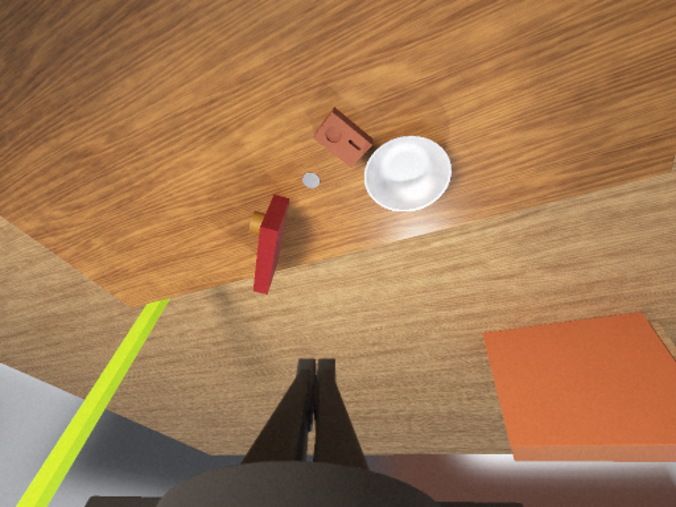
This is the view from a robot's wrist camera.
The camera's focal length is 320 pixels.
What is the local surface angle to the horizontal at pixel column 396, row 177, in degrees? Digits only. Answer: 1
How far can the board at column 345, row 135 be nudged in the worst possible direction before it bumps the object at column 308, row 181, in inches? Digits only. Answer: 2
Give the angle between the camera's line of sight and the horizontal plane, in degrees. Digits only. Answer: 45
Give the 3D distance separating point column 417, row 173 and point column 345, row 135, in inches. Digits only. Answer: 5
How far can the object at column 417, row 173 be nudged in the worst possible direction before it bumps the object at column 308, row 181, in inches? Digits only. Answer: 3
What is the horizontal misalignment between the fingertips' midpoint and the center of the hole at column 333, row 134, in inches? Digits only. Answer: 2
